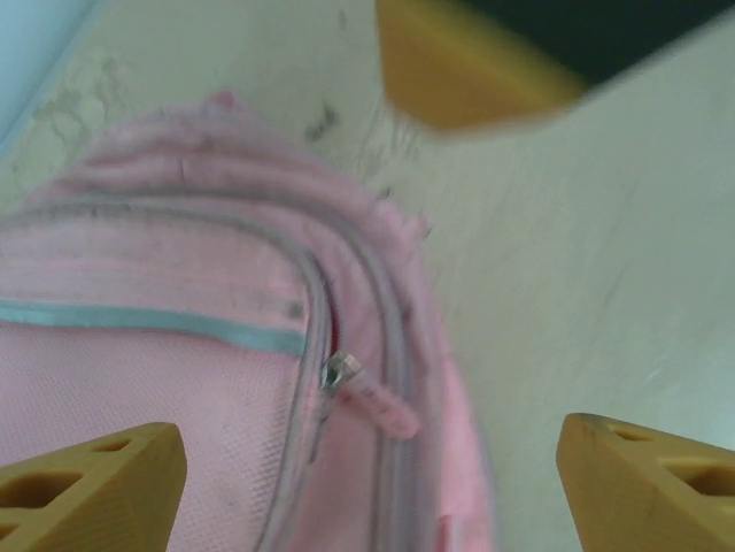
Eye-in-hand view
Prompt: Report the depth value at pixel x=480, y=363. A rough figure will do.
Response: 9 inches

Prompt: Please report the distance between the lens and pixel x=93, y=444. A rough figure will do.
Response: 3 inches

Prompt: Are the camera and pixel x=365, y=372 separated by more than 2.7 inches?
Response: yes

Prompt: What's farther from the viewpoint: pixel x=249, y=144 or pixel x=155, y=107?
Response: pixel x=155, y=107

